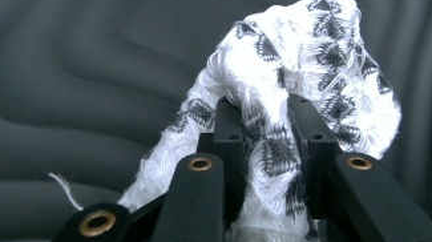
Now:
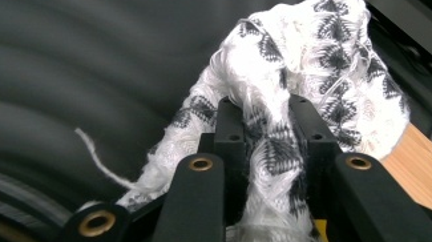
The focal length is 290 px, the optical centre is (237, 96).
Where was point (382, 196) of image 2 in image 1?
on the gripper
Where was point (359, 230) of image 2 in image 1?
on the gripper
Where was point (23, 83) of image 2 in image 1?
[94, 156]
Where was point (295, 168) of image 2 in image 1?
moved
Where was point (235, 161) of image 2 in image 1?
on the gripper
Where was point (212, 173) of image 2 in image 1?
on the gripper
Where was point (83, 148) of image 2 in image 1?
hidden
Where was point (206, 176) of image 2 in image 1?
on the gripper
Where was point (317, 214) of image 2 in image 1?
on the gripper
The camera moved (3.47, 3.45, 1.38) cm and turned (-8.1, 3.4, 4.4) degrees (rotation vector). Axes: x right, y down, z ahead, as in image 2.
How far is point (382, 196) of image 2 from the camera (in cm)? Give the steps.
Match in image 1: it moves with the camera, so can't triangulate
Depth ~ 5.9 cm
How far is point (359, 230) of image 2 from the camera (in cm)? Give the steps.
Match in image 1: it moves with the camera, so can't triangulate
Depth ~ 5.6 cm
